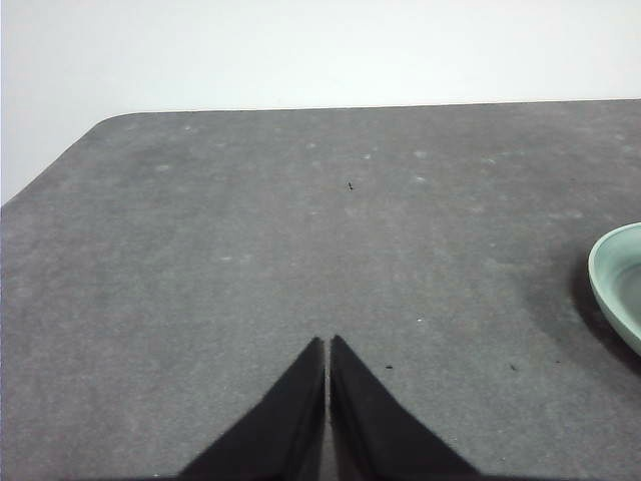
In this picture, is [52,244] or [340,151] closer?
[52,244]

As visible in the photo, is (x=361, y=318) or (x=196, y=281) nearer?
(x=361, y=318)

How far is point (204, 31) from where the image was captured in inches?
24.69

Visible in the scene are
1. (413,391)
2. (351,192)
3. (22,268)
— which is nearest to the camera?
(413,391)

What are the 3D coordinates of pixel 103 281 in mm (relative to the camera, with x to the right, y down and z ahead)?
(-167, 30, 340)

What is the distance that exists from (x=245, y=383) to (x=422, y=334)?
0.114m

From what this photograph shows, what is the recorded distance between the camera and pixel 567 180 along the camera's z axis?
18.84 inches

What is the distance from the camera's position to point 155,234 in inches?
15.53

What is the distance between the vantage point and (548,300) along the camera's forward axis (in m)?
0.318

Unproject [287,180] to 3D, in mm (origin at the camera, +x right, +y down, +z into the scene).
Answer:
(-43, -64, 483)

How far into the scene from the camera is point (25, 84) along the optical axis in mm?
647

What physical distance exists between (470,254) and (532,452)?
171 millimetres

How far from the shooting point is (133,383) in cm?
26.0

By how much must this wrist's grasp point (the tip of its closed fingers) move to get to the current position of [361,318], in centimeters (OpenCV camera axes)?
(2.1, 2.2, 18.1)

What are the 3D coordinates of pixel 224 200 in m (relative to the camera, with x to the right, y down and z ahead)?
(-0.101, -0.039, 0.446)

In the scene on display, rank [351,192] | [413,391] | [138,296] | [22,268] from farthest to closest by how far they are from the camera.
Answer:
[351,192] → [22,268] → [138,296] → [413,391]

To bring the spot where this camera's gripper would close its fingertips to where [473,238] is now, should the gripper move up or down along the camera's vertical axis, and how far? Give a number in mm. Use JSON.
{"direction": "up", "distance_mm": 31}

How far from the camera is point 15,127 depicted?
2.227 feet

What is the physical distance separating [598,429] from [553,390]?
0.092 ft

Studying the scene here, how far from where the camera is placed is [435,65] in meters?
0.673

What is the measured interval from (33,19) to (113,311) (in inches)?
20.15

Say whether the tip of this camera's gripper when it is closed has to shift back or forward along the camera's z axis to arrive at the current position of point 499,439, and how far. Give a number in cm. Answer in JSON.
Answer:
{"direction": "forward", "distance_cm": 10.6}

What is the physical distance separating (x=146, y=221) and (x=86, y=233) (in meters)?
0.049

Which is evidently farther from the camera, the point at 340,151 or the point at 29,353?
the point at 340,151

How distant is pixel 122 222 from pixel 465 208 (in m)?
0.315

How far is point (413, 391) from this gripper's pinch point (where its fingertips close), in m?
0.149

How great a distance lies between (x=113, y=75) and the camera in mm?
651
